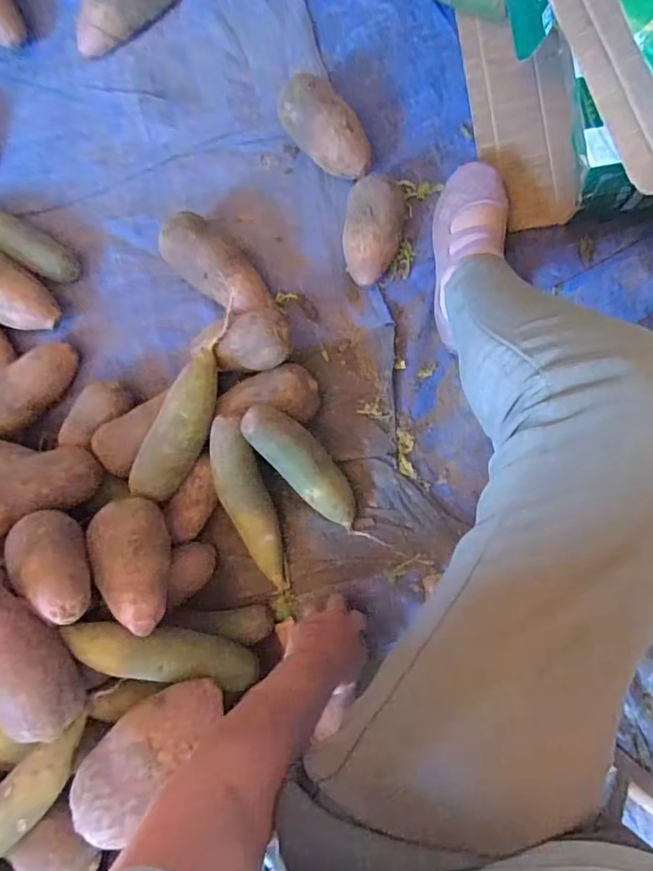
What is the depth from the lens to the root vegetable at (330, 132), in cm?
69.7
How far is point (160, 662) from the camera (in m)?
0.557
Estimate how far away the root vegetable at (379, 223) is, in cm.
67.8
